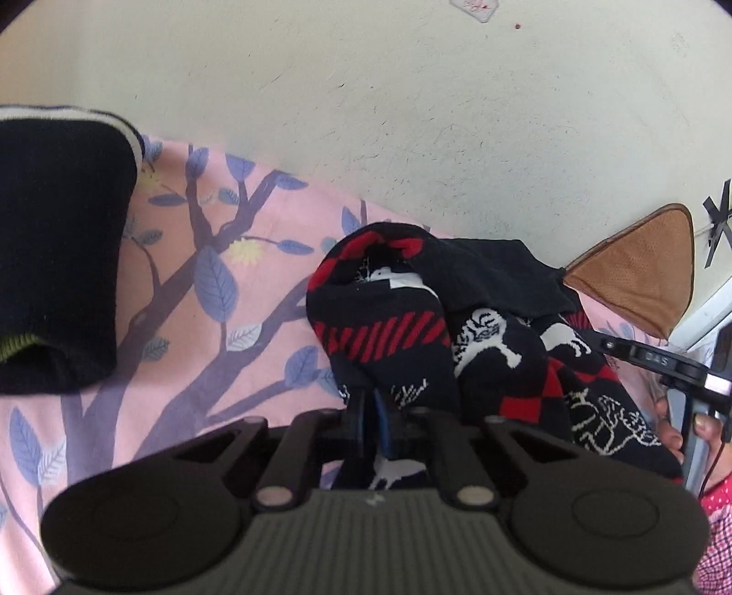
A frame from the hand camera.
depth from camera for the pink bedsheet at <192, 330>
Measure in inches.
6.8
Estimate depth: the spot at pixel <433, 430>. Measure in inches.
3.6
how far past the spot at pixel <449, 109> is the spot at pixel <352, 173>, depth-wise
Measure in inches.
2.1
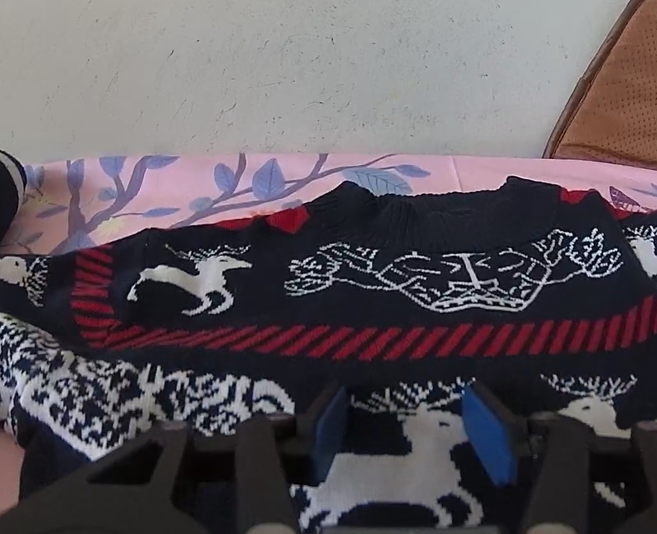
depth from camera for the spot at pixel <178, 285>
Measure in inches.
8.7
Estimate depth: the spot at pixel <361, 33>. Measure in inches.
13.0
how far past the spot at pixel <266, 279> is the spot at pixel <398, 182>, depth-wise
Measure in inches.
4.5
